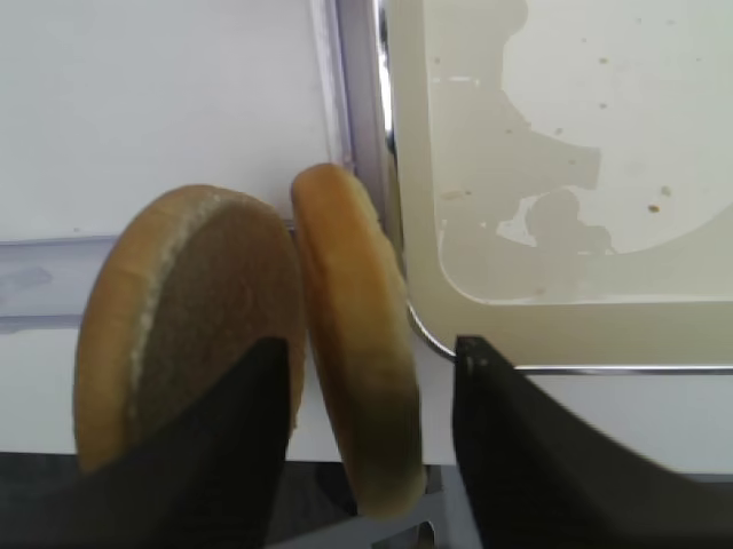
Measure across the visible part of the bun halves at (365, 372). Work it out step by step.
True span ≈ 8.0 cm
Edge pixels: (338, 166), (385, 516)
Span in pixels = √((385 - 338)² + (516 - 166)²) = 353 px
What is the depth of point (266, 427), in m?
0.099
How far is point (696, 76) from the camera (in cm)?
15.5
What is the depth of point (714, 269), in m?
0.173
